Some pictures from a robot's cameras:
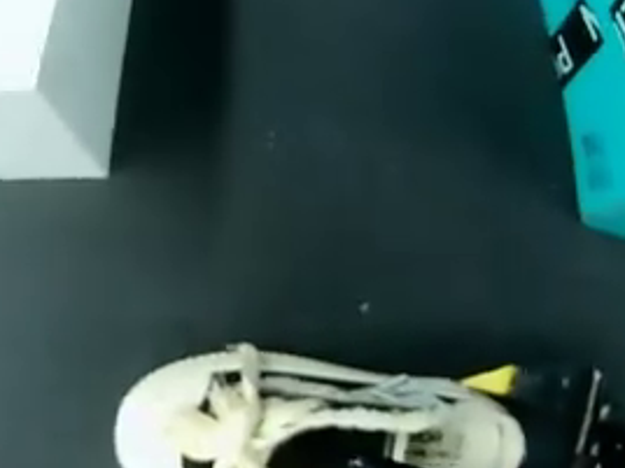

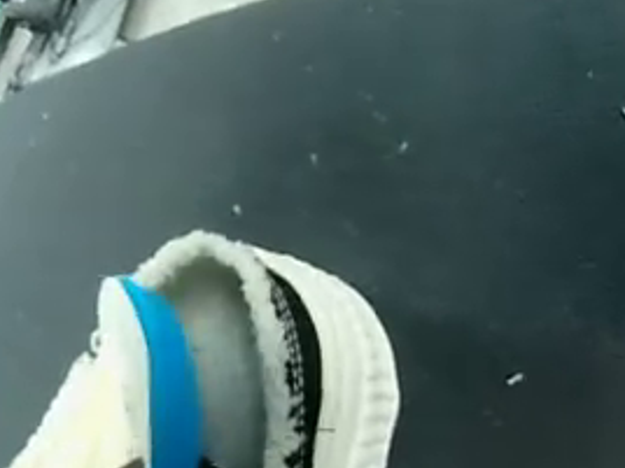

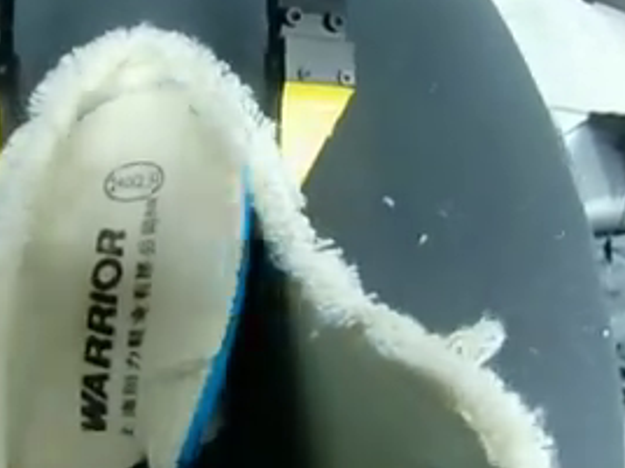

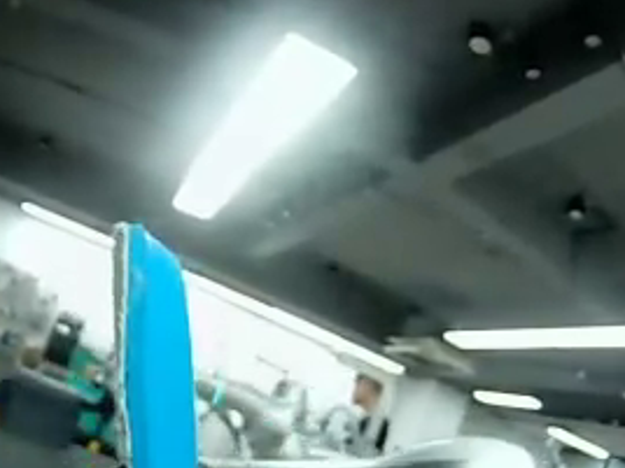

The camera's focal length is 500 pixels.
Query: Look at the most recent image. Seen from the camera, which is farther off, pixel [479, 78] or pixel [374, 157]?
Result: pixel [374, 157]
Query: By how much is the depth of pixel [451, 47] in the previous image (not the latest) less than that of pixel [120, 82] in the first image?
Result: 12.7 cm
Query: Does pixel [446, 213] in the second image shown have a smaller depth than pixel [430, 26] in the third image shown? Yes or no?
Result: yes
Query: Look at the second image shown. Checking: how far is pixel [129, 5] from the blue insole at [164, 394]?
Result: 188.2 cm
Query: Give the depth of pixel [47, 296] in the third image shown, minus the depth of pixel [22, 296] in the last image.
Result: -420.9 cm
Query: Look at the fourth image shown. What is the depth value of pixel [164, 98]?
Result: 342.6 cm
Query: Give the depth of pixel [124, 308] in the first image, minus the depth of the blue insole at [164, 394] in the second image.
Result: 22.3 cm
